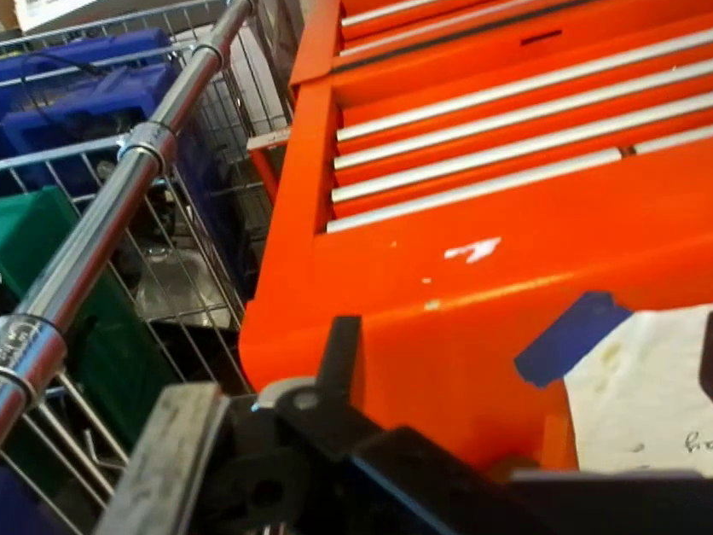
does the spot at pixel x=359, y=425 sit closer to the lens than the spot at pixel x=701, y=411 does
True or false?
true
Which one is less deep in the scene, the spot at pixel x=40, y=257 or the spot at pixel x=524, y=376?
the spot at pixel x=524, y=376
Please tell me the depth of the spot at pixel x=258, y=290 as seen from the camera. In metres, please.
0.337 m
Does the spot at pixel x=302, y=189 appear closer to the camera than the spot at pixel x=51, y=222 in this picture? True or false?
true
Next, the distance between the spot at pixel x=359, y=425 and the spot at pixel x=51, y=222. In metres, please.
0.447 m
